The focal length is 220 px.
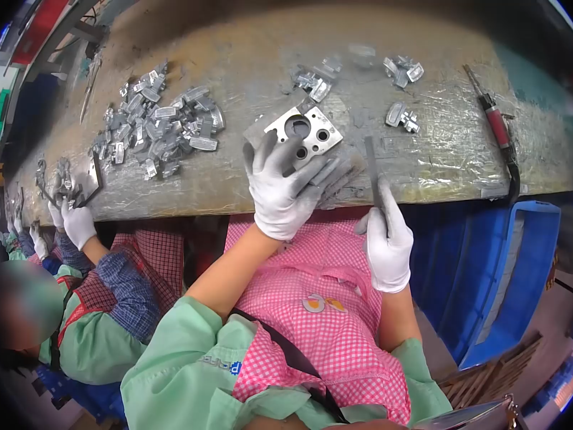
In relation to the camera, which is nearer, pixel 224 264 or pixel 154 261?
pixel 224 264

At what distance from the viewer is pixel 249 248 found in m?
0.30

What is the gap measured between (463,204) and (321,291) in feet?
1.79

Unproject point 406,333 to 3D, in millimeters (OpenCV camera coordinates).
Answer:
(196, 199, 287)

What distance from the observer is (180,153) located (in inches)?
14.49

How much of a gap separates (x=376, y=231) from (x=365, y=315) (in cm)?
18.9

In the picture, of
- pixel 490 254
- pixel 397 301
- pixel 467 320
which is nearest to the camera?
pixel 397 301

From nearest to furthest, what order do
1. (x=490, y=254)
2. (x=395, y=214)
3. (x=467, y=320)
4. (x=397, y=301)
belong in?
1. (x=395, y=214)
2. (x=397, y=301)
3. (x=490, y=254)
4. (x=467, y=320)

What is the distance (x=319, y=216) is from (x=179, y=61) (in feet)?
1.75

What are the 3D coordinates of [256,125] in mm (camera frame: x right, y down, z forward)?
(-48, -140, 326)

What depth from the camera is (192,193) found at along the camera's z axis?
0.38 meters

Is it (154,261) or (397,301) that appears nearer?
(397,301)

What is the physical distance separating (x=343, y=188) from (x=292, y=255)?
0.16 metres

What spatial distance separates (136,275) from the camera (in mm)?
436

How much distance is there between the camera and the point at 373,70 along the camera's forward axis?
0.30m

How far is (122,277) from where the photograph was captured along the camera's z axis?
0.40m

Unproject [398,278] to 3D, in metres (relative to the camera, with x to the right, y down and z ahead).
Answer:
(0.149, 0.087, 0.259)

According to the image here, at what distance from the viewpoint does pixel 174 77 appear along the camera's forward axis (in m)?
0.35

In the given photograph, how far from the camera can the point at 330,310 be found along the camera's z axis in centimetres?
26.7

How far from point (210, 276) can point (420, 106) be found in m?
0.45

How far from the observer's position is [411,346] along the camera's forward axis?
25.9 cm

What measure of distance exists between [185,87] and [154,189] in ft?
0.71

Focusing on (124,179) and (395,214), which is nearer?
(395,214)
